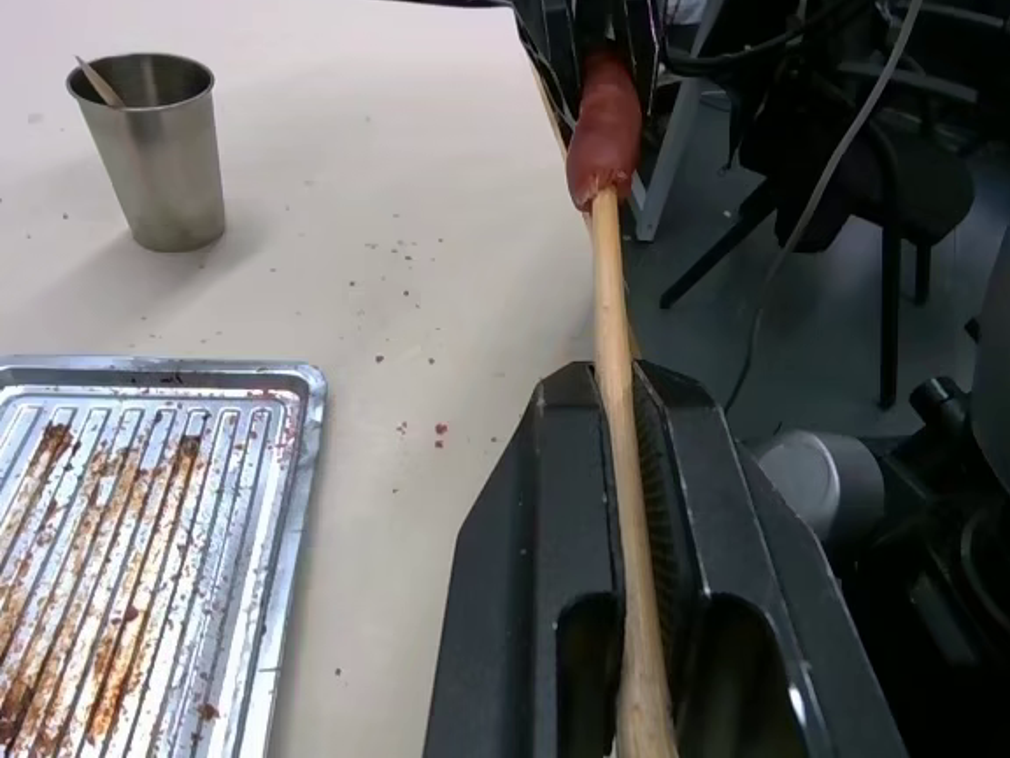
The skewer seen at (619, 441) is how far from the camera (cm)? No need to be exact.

8 cm

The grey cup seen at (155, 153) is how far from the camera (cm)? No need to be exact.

33 cm

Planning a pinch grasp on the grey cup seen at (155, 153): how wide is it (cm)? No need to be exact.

6 cm

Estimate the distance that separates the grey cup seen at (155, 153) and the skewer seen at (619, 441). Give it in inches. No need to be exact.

13 in

